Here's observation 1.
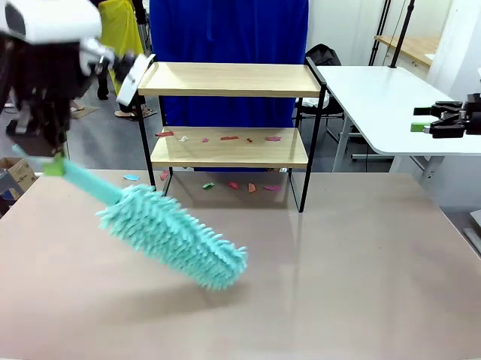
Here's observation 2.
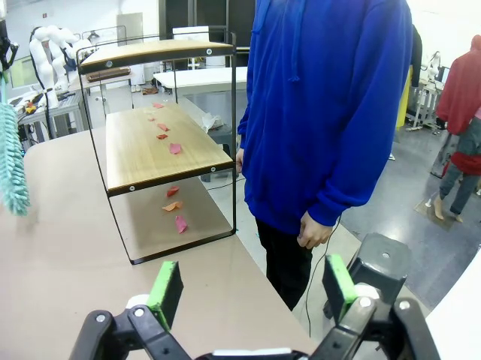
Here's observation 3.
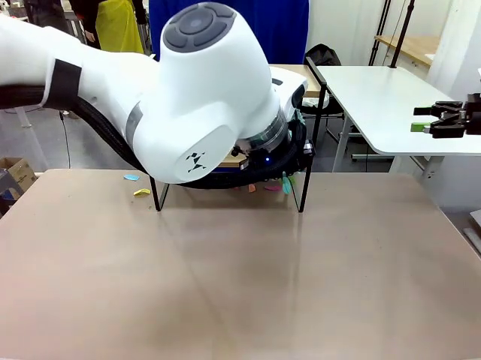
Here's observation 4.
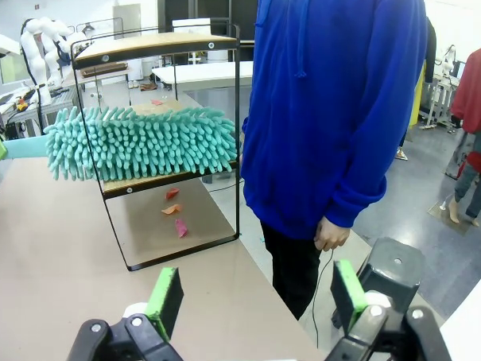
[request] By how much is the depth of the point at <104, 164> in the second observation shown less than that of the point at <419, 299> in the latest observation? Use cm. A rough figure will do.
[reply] 50 centimeters.
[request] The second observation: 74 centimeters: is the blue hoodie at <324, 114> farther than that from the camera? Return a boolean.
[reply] False
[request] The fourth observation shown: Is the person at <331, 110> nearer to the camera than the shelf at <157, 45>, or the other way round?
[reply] The shelf.
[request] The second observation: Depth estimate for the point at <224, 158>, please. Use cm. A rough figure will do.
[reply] 44 centimeters.
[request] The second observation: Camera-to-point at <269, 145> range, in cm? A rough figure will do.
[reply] 62 centimeters.
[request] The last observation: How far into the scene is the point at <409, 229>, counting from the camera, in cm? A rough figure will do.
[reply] 175 centimeters.
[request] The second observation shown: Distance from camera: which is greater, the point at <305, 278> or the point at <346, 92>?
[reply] The point at <305, 278>.
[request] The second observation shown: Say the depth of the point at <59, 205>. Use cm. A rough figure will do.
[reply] 58 centimeters.
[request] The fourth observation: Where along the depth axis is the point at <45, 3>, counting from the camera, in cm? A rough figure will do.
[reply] 384 centimeters.
